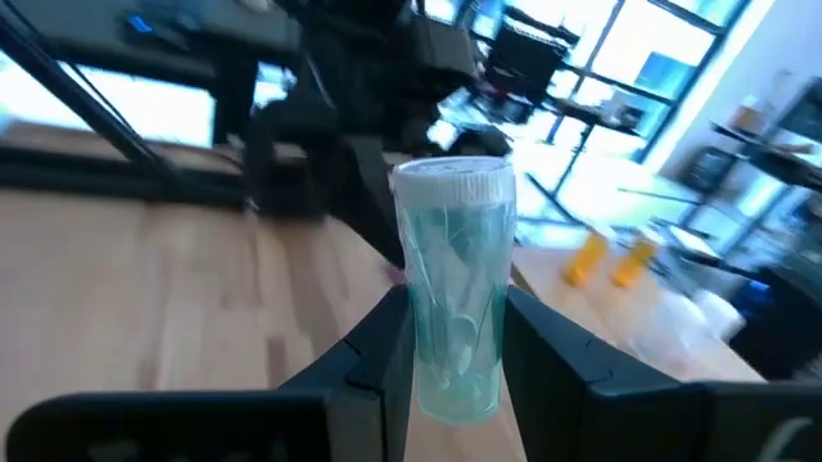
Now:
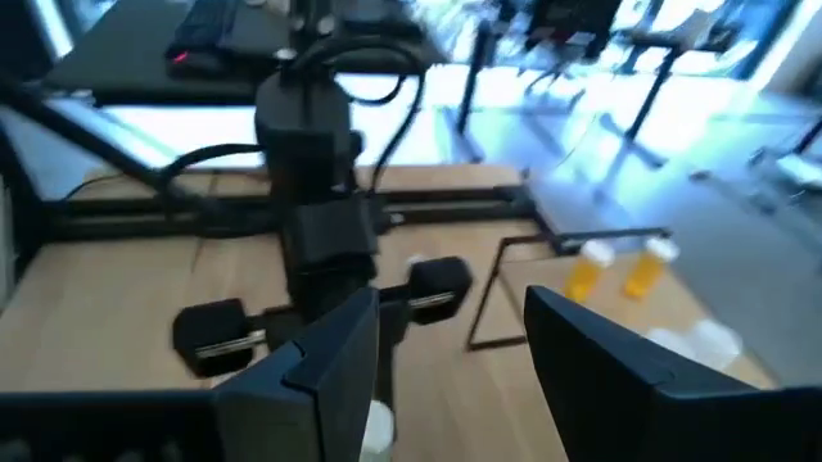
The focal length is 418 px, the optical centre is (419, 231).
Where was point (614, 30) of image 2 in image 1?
[547, 96]
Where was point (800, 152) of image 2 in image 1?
[684, 227]
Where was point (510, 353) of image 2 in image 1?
hidden
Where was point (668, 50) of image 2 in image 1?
[585, 126]
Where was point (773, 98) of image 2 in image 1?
[662, 181]
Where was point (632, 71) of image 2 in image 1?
[552, 143]
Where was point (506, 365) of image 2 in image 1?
hidden
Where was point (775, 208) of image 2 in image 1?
[669, 272]
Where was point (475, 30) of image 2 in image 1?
hidden
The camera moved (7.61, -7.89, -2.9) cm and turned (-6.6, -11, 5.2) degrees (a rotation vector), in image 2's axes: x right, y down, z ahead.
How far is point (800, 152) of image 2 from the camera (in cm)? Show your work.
In image 1: (684, 227)
Lens distortion: small
Corrected for the turn = (684, 227) rotated by (6.6, 11, -5.2) degrees = (814, 141)
Shift in x = 814 - 800 = 14 px
Pixels from centre = 814 - 419 = 395 px
Depth = (focal length * move right - pixels from centre * move ahead) / shift = (418 * 7.61 - 395 * (-2.9)) / 14 = (3180.98 - (-1145.5)) / 14 = 4326.48 / 14 = 309.0 cm
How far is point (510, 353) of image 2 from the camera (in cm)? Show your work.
In image 1: hidden, so can't triangulate
Depth ≈ 51.8 cm
